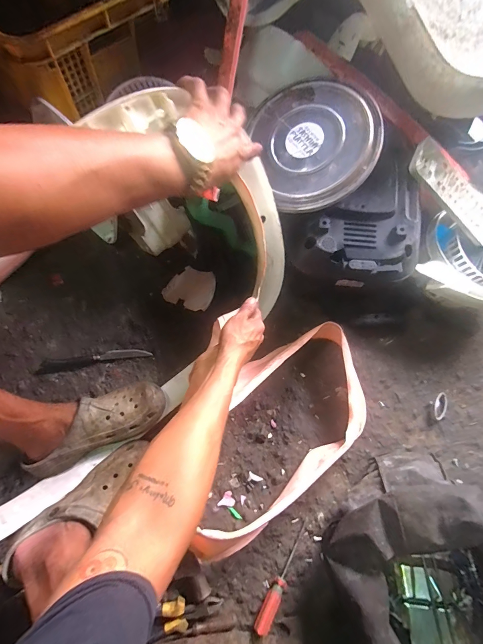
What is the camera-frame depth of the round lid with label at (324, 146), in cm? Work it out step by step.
Edge pixels: (248, 134), (384, 134)
True size across the view ≈ 22.9 cm
Size in pixels = 384 − 248 = 136 px
Focal length ≈ 320 px
Distance from the camera = focal length × true size ÷ size in pixels = 320 × 22.9 ÷ 136 = 53.9 cm
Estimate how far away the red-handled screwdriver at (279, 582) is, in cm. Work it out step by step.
Edge pixels: (304, 520), (259, 637)
True size across the view ≈ 23.3 cm
Size in pixels = √((304 − 259)² + (637 − 520)²) = 125 px
Distance from the camera = focal length × true size ÷ size in pixels = 320 × 23.3 ÷ 125 = 59.6 cm
